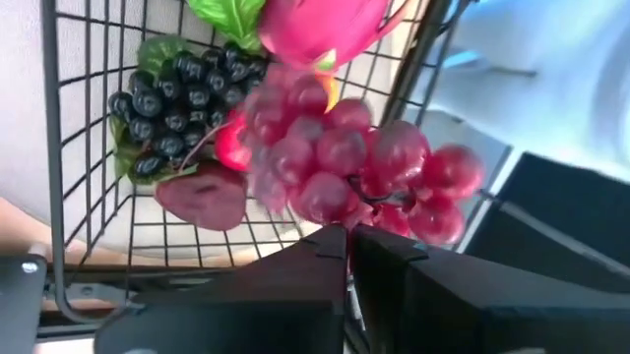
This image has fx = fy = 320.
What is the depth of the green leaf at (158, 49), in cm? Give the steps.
Physical size ≈ 2.1 cm
Edge pixels: (149, 39), (166, 59)
Apparent size = sqrt((166 - 149)^2 + (59 - 39)^2) = 26 px
Depth = focal length * physical size / apparent size = 320 * 2.1 / 26 = 25.8 cm
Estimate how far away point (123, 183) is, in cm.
28.5
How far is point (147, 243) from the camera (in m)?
0.320
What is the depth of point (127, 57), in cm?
24.8
